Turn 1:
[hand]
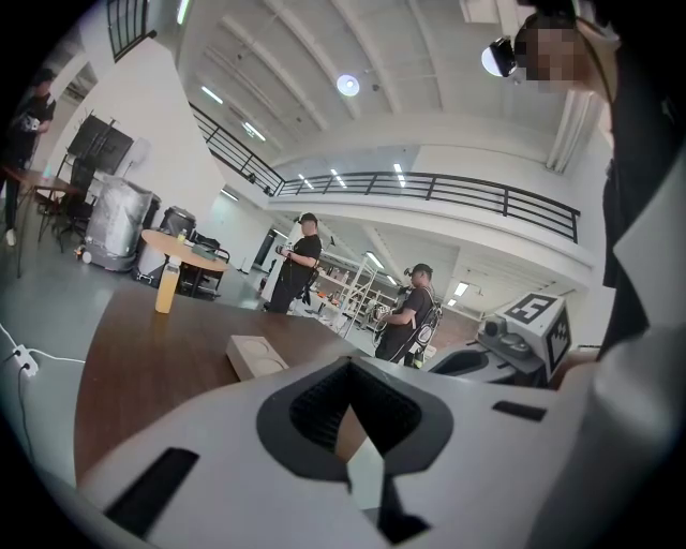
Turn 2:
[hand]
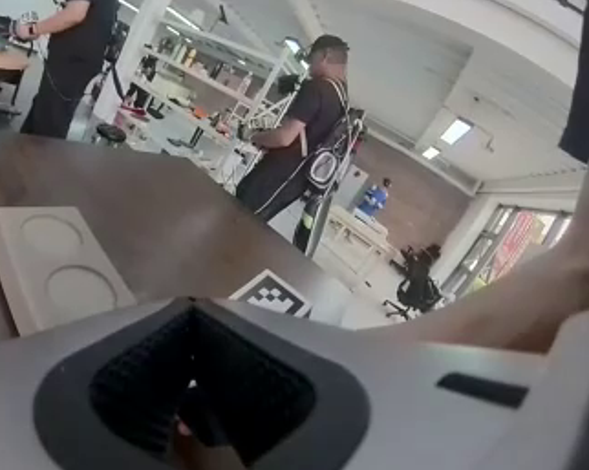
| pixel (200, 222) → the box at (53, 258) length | 46 centimeters |
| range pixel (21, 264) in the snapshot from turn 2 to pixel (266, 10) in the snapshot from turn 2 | 483 centimeters |
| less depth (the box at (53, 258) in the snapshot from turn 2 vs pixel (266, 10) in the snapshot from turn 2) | the box at (53, 258) in the snapshot from turn 2 |
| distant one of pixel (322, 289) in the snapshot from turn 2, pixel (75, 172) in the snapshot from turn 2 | pixel (322, 289) in the snapshot from turn 2 |
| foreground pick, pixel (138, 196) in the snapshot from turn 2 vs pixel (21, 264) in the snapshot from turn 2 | pixel (21, 264) in the snapshot from turn 2 |
